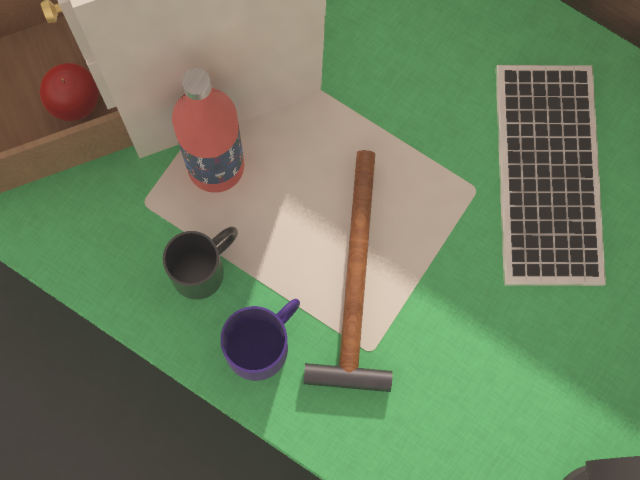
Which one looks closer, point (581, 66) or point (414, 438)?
point (414, 438)

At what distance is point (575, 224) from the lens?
1485mm

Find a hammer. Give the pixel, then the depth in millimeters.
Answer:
(354, 296), 1447 millimeters

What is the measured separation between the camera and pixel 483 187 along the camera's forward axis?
151.2 centimetres

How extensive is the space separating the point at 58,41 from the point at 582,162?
71.7cm

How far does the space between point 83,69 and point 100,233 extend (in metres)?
0.212

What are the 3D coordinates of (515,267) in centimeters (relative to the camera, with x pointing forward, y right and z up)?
(147.0, 25.2, -3.5)

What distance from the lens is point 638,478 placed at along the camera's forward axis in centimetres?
85.9

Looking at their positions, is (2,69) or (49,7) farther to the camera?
(2,69)

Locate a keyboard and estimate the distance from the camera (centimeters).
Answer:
[549, 176], 150.0 centimeters

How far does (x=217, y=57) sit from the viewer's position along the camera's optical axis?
129.4 cm

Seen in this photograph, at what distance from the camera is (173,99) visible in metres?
1.362

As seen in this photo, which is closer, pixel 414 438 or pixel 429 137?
pixel 414 438

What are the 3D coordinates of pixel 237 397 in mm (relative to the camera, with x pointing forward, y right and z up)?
(1441, -104, -199)

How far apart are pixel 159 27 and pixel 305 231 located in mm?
411

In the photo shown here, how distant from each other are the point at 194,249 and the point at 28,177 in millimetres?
233

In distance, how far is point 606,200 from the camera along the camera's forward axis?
1511mm

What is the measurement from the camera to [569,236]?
148.3 centimetres

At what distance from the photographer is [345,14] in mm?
1566
